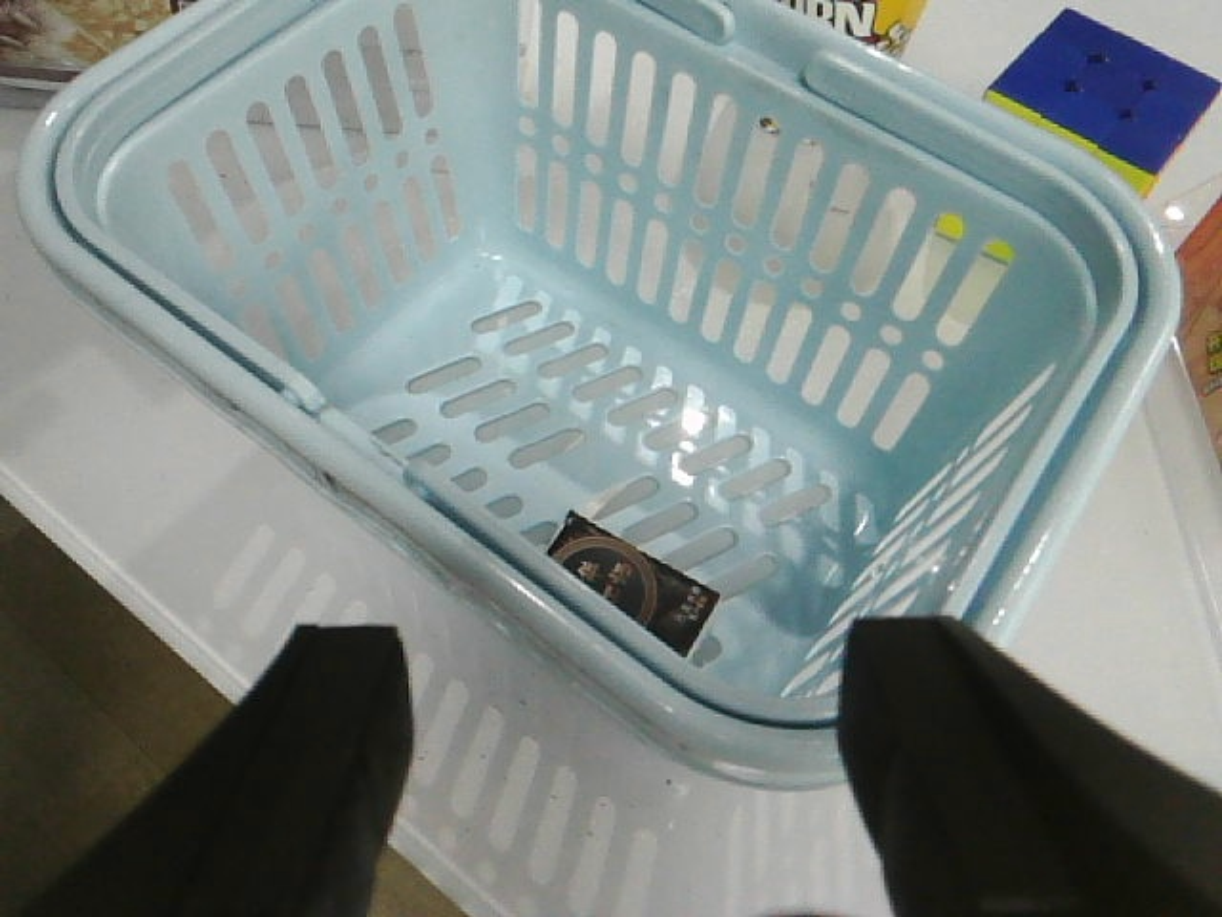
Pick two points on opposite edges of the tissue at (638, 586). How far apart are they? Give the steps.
Physical size ≈ 7.0 cm
Edges: (556, 538), (704, 626)
Size in pixels = √((704 − 556)² + (626 − 538)²) = 172 px
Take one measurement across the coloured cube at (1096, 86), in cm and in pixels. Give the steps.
Physical size ≈ 8.7 cm
Edges: (1029, 45), (1184, 140)
Size in pixels = √((1184 − 1029)² + (140 − 45)²) = 182 px
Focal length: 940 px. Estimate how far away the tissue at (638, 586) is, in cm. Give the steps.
Depth = focal length × physical size / size in pixels = 940 × 7.0 / 172 = 38.3 cm
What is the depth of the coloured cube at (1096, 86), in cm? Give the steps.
Depth = focal length × physical size / size in pixels = 940 × 8.7 / 182 = 44.9 cm
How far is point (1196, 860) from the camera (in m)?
0.066
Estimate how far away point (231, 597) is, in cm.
41.0
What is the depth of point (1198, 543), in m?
0.443
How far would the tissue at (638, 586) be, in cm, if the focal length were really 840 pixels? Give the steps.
Depth = focal length × physical size / size in pixels = 840 × 7.0 / 172 = 34.2 cm
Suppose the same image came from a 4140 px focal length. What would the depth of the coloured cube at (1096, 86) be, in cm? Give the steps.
Depth = focal length × physical size / size in pixels = 4140 × 8.7 / 182 = 197.9 cm
